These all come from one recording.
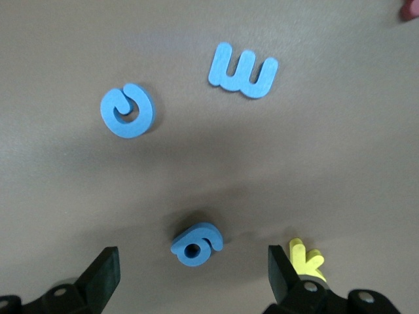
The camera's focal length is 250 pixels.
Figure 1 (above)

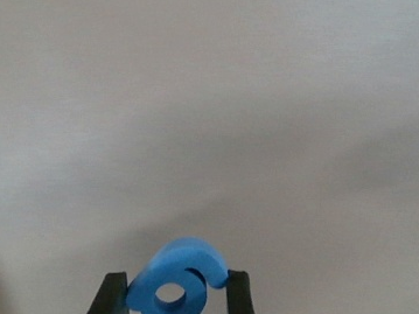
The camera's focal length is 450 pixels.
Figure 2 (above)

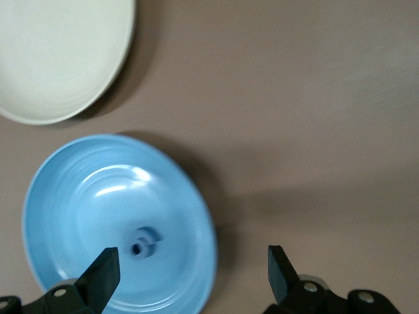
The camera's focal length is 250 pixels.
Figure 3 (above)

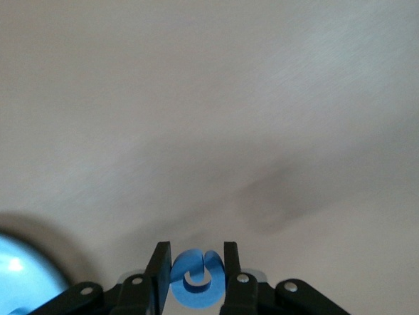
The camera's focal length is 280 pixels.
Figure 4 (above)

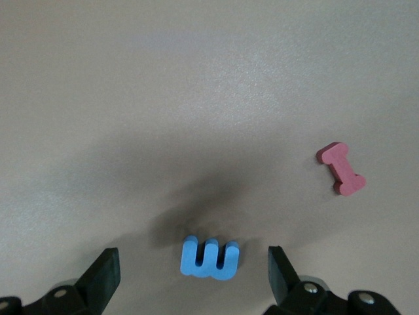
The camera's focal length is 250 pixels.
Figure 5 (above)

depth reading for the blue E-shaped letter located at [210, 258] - 16.0 cm
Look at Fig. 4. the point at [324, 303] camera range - 9.8 cm
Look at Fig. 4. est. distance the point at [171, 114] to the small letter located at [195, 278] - 12.1 cm
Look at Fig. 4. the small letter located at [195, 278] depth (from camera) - 14.5 cm
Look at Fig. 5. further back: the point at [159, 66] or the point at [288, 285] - The point at [159, 66]
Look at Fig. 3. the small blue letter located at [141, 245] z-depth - 23.0 cm
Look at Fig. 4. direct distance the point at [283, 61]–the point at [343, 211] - 12.0 cm
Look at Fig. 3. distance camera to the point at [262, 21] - 19.8 cm
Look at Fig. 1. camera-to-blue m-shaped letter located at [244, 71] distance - 14.3 cm
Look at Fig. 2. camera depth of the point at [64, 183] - 27.8 cm
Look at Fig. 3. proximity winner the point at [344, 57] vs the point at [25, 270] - The point at [344, 57]
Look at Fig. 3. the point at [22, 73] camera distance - 25.7 cm
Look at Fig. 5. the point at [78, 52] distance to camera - 15.0 cm
